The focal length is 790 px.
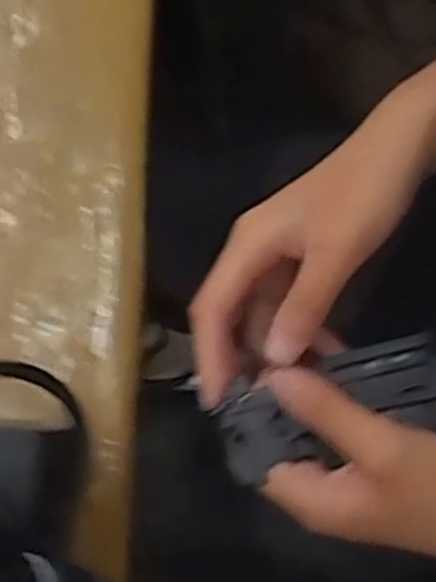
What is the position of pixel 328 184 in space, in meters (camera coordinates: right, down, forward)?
(0.046, -0.044, 0.352)

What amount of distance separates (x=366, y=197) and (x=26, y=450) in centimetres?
17.8

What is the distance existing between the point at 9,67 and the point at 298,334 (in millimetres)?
174

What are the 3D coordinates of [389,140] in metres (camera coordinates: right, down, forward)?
(0.072, -0.063, 0.357)

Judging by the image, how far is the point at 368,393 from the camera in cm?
33.6

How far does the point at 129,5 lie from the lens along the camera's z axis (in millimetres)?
373

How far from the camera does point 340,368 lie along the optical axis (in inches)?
13.39

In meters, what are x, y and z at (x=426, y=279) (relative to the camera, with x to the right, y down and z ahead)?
(0.106, -0.004, 0.424)

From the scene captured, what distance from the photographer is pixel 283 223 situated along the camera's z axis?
1.128 ft

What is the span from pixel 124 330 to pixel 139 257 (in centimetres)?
3.4

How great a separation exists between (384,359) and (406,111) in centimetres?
10.9

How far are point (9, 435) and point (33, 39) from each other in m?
0.193

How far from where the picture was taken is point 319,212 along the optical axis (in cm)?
34.4

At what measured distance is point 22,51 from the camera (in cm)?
36.2

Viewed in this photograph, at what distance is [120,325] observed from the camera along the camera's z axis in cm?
33.1

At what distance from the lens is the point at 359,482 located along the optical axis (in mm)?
305

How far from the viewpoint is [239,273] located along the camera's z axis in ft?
1.120

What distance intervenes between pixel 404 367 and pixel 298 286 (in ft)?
0.184
